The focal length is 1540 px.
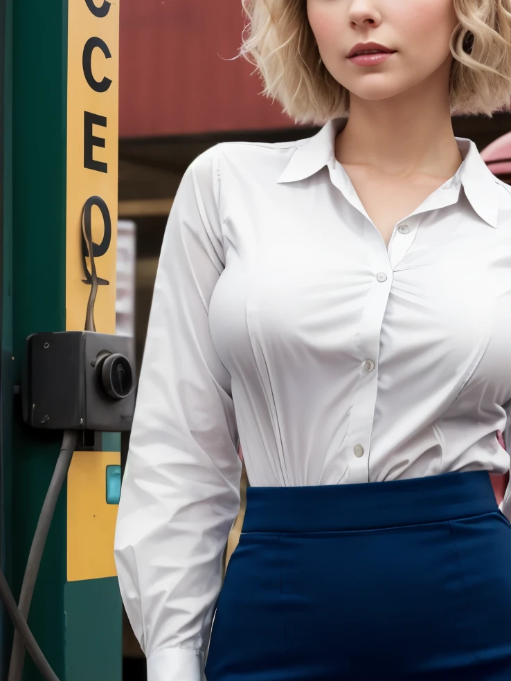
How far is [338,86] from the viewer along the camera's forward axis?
2.13 meters

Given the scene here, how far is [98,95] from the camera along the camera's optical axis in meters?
3.63

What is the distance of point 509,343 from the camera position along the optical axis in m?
1.81

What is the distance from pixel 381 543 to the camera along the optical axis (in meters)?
1.75

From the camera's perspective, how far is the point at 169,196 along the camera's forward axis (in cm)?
1276

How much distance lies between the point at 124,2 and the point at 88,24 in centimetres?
852

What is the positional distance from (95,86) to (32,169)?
0.26 metres

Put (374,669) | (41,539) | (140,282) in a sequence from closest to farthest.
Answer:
(374,669), (41,539), (140,282)

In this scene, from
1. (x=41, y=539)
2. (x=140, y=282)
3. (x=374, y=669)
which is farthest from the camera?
(x=140, y=282)

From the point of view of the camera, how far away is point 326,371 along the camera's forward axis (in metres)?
1.79

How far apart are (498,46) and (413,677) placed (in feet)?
2.67

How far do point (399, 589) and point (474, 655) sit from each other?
0.12 m

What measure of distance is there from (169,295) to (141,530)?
0.97 ft

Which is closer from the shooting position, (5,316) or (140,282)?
(5,316)

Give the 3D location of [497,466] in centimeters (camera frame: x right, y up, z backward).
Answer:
(30, -16, -189)

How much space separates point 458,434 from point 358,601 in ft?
0.78

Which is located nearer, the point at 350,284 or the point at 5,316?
the point at 350,284

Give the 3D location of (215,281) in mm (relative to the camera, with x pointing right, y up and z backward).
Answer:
(-49, 73, -1897)

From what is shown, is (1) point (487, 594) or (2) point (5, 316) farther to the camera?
(2) point (5, 316)

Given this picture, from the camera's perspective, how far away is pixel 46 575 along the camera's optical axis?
3498 millimetres

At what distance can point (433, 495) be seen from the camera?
178 centimetres

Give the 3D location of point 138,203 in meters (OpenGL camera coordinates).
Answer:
(-0.98, 1.15, -12.98)

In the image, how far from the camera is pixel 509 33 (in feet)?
6.55
